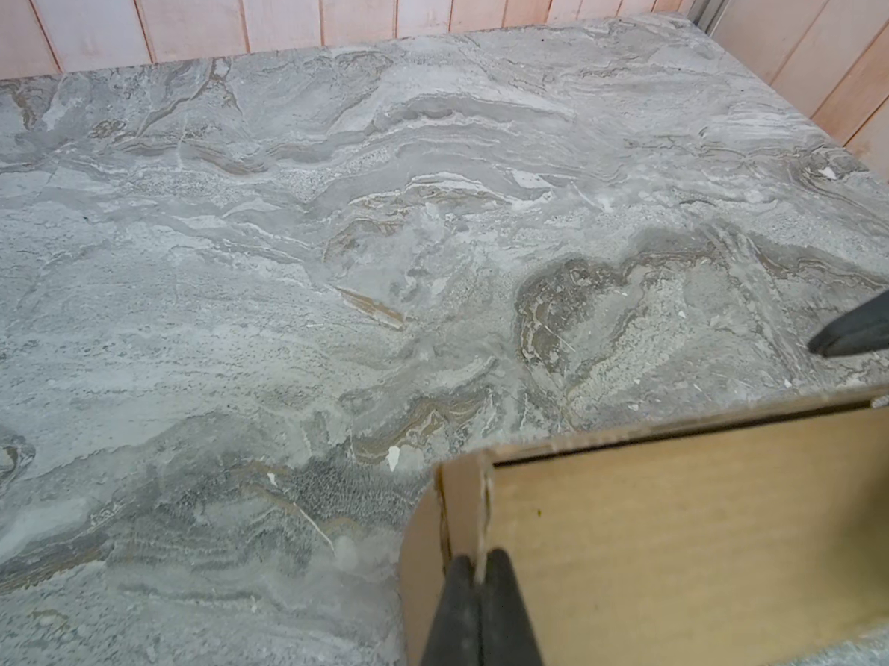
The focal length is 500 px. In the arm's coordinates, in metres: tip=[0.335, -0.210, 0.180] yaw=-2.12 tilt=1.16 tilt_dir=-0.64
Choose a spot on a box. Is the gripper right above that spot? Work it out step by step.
Box: pixel (714, 543)
Where the gripper would land: (407, 660)
Gap right in the image ≈ 0.062 m
Gap up in the image ≈ 0.011 m
Image right, in the arm's axes = (cos(yaw), sin(yaw)) = (cos(-2.12), sin(-2.12)) = (-0.522, -0.853)
Image up, in the arm's axes = (-sin(yaw), cos(yaw)) = (0.853, -0.522)
Move = gap right × image right + gap up × image up = 0.062 × (-0.522, -0.853) + 0.011 × (0.853, -0.522) = (-0.023, -0.059) m
Goal = tip + move = (0.335, -0.210) + (-0.023, -0.059) = (0.312, -0.269) m
Length of the move = √((-0.023)² + (-0.059)²) = 0.063 m
Lined up (within 0.02 m)? 0.063 ≥ 0.02, so no
